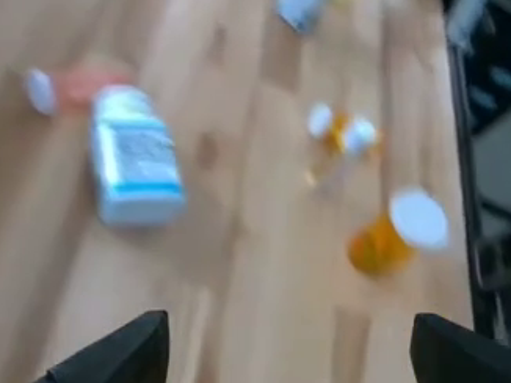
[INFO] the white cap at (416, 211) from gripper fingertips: 27.1 centimeters
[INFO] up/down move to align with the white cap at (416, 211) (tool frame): down by 4.1 centimeters
